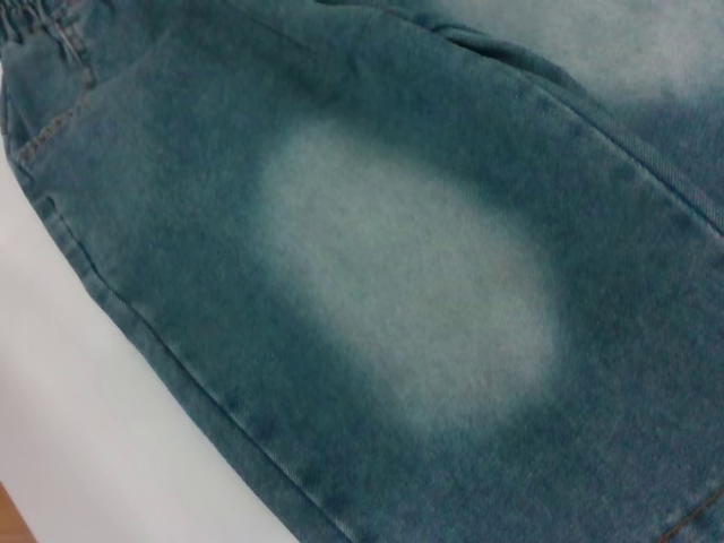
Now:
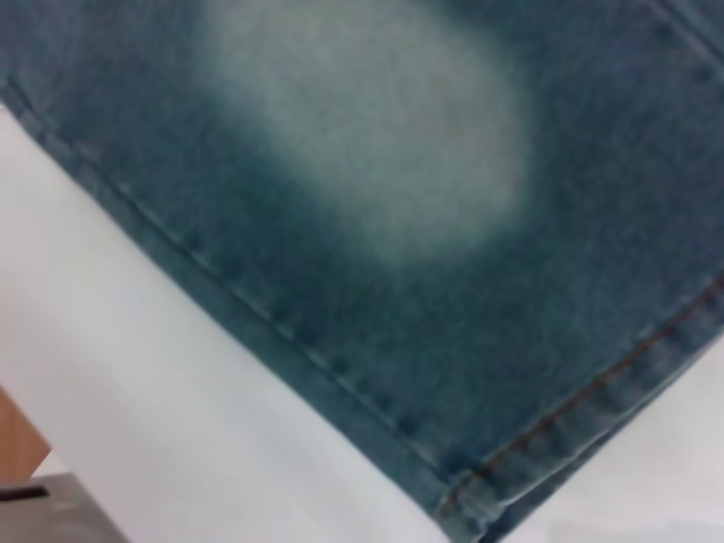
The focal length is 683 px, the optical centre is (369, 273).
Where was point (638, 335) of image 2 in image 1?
[666, 520]
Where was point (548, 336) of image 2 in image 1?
[577, 516]
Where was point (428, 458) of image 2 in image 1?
out of view
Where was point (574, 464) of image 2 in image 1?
out of view
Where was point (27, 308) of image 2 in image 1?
[72, 458]
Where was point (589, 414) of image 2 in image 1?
out of view
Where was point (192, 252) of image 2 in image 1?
[231, 413]
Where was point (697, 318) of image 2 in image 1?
out of view
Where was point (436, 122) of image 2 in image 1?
[466, 295]
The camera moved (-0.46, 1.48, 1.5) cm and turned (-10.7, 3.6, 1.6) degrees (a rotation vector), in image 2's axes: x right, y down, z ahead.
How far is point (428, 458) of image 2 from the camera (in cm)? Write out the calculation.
In image 1: out of view, so can't triangulate
Depth by eye ≈ 25.6 cm
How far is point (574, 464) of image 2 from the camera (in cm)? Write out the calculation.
In image 1: out of view, so can't triangulate
Depth by eye ≈ 24.3 cm
